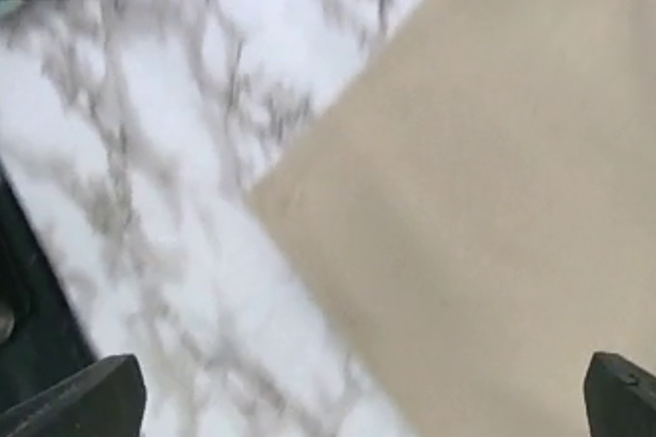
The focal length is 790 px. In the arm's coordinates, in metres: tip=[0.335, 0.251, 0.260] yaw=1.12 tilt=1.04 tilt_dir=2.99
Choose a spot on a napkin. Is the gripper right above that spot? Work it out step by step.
Napkin: at (561, 174)
Where the gripper would land: (619, 354)
Error right in the picture ≈ -0.025 m
Error up in the picture ≈ 0.090 m
Picture right, in the arm's axes = (cos(yaw), sin(yaw)) = (cos(1.12), sin(1.12)) = (0.436, 0.900)
Picture up, in the arm's axes = (-sin(yaw), cos(yaw)) = (-0.900, 0.436)
Move = error right × picture right + error up × picture up = -0.025 × (0.436, 0.900) + 0.090 × (-0.900, 0.436) = (-0.092, 0.017) m
Goal = tip + move = (0.335, 0.251) + (-0.092, 0.017) = (0.243, 0.268) m
Length of the move = √((-0.092)² + 0.017²) = 0.094 m
Lined up (within 0.02 m)? 0.094 ≥ 0.02, so no
